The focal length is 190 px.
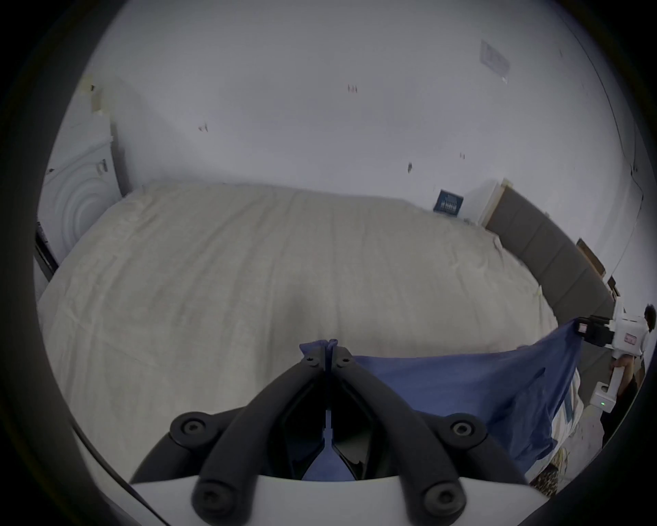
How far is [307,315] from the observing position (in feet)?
1.153

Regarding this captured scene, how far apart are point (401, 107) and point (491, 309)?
2.722ft

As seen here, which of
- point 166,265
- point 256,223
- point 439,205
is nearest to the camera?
point 166,265

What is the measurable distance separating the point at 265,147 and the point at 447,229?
0.876m

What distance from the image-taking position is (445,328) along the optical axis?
37.4cm

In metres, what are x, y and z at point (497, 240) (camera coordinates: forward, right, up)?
(0.721, 0.833, 0.112)

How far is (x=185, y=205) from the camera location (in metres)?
0.562

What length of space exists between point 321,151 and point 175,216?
2.074 feet

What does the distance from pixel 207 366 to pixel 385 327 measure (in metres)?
0.330

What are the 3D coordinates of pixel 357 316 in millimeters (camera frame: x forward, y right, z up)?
(368, 55, -105)

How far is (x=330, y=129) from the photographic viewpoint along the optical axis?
687 millimetres

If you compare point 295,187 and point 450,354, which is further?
point 295,187

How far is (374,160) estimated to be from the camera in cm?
77.7

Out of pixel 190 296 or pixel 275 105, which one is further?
pixel 275 105

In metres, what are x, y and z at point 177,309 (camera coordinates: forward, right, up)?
(0.296, -0.294, -0.089)

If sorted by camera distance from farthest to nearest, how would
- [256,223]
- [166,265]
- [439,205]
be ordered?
[439,205]
[256,223]
[166,265]

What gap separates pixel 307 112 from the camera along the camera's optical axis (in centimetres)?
63.0

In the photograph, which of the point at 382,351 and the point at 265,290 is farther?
the point at 265,290

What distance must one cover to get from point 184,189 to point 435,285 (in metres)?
1.007

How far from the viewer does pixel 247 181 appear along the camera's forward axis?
818mm

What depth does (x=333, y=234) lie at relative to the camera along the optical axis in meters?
0.560

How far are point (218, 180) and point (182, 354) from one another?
845 millimetres

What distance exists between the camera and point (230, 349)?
0.274m
